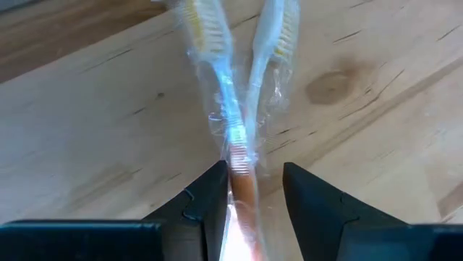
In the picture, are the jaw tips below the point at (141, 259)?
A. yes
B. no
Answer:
B. no
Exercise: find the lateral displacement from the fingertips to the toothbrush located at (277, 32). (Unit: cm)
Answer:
1.1cm to the right.
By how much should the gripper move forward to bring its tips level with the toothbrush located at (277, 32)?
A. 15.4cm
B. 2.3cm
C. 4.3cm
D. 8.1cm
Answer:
B. 2.3cm
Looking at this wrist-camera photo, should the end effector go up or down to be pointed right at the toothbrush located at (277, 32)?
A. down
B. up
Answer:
B. up
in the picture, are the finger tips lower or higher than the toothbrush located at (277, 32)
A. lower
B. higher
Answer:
A. lower
